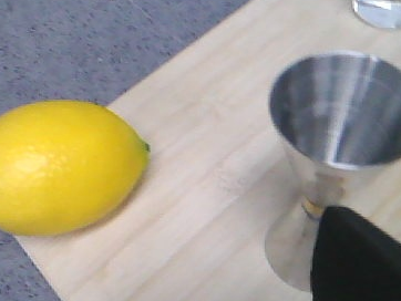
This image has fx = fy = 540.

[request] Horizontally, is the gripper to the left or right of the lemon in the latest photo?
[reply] right
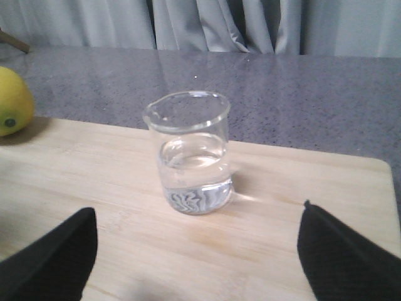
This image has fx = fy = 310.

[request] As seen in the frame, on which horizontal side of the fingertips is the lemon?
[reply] left
